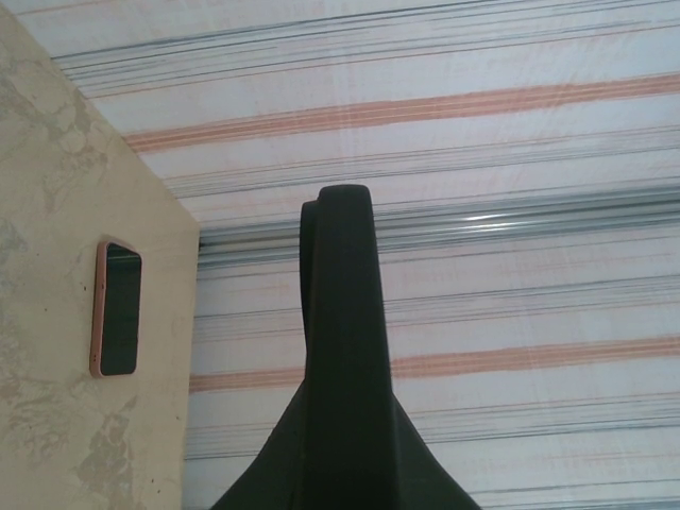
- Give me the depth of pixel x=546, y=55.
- ~45.2 cm
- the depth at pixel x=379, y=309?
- ~7.6 cm
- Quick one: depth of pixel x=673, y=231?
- ~75.6 cm
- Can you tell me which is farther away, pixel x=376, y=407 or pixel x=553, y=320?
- pixel x=553, y=320
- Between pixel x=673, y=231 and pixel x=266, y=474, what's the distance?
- ~94.2 cm
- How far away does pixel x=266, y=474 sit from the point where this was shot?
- ~6.2 cm
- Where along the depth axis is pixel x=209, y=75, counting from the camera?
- ~45.0 cm
